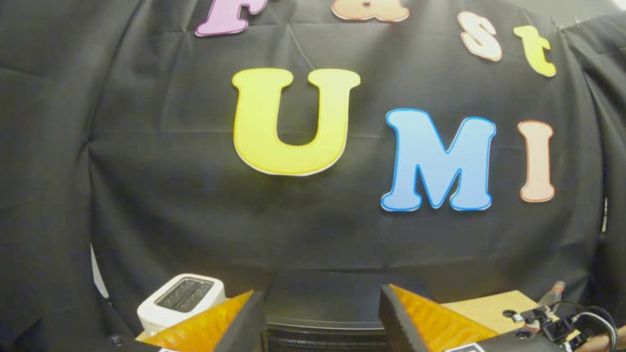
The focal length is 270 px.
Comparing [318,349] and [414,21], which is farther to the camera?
[414,21]

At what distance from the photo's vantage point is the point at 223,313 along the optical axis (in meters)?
0.112

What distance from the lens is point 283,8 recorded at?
67.5cm

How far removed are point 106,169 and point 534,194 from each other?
1.443 metres

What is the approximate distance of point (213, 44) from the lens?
0.683 metres

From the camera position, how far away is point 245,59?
685 millimetres

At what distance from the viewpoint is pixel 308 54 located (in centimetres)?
68.2

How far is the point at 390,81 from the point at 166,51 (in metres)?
0.728

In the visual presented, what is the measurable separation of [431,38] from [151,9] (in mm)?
1024

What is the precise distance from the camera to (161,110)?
690 mm

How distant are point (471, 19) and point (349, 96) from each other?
604 mm

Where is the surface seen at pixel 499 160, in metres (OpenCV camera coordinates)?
(0.582, -0.056, 0.669)

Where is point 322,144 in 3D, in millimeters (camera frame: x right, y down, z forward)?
(25, -94, 680)

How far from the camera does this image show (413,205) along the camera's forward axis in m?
0.686

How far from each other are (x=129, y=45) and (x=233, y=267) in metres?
0.936

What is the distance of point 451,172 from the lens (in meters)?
0.679

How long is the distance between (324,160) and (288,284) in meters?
0.361

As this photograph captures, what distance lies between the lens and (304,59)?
2.242ft

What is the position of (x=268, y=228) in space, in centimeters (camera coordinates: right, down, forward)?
(-12.2, 16.4, 69.7)

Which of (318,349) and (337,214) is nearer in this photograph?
(318,349)

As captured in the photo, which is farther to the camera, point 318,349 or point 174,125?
point 174,125
